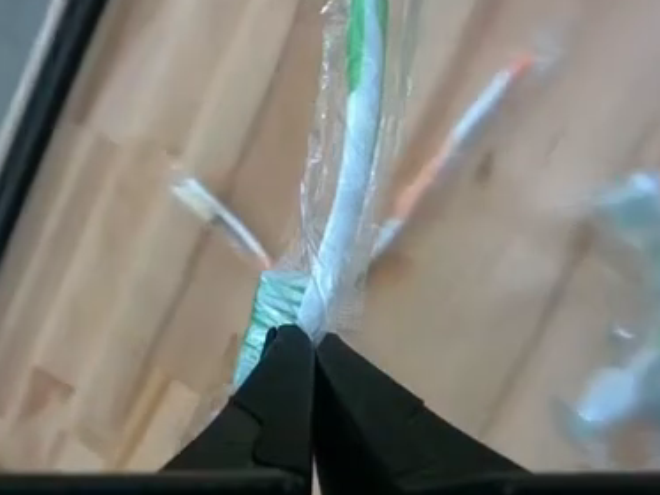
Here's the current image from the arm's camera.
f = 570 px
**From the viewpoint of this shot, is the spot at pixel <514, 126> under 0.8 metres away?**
Yes

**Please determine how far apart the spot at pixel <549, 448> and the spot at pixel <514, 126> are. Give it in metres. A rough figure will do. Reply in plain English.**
distance from the spot at pixel <549, 448> to the spot at pixel <514, 126> is roughly 0.19 metres

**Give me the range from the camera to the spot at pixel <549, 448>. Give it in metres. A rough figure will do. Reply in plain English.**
The spot at pixel <549, 448> lies at roughly 0.36 metres from the camera.

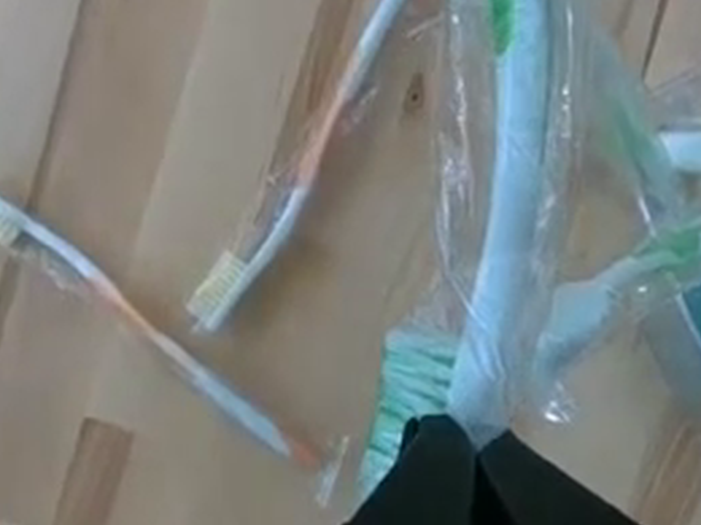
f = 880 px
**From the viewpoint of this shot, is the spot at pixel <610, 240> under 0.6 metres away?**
Yes

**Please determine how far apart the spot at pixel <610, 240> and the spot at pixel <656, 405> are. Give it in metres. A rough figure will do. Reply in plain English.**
distance from the spot at pixel <610, 240> to the spot at pixel <656, 405> is roughly 0.07 metres

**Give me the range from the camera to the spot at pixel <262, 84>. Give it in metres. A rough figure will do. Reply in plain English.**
The spot at pixel <262, 84> lies at roughly 0.36 metres from the camera.

